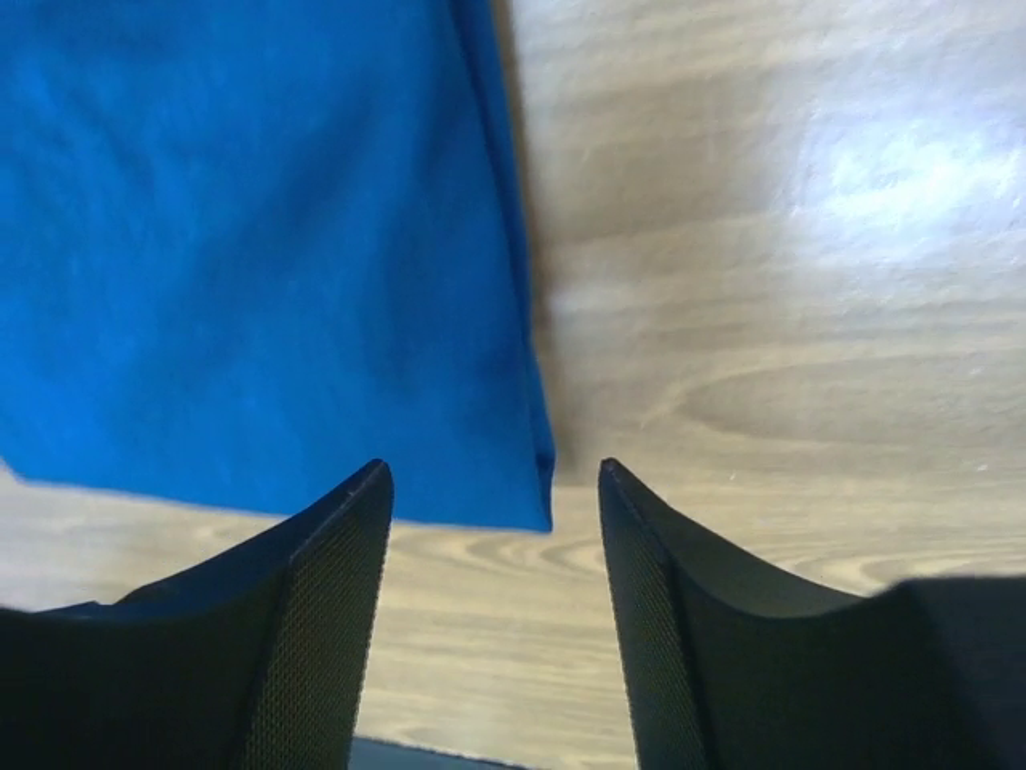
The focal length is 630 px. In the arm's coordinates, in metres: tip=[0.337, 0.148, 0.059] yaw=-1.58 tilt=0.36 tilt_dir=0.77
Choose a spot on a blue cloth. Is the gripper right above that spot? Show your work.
Blue cloth: pixel (265, 249)
Going straight down, the gripper lands at: (524, 395)
Offset right in the image ≈ -0.067 m
Offset up in the image ≈ 0.038 m
Image right, in the arm's axes = (cos(yaw), sin(yaw)) = (cos(-1.58), sin(-1.58)) = (-0.009, -1.000)
Image up, in the arm's axes = (-sin(yaw), cos(yaw)) = (1.000, -0.009)
Move = offset right × image right + offset up × image up = -0.067 × (-0.009, -1.000) + 0.038 × (1.000, -0.009) = (0.039, 0.067) m
New position = tip + move = (0.337, 0.148) + (0.039, 0.067) = (0.376, 0.215) m
Length of the move = √(0.039² + 0.067²) = 0.078 m
Lined up (within 0.02 m)? 0.078 ≥ 0.02, so no
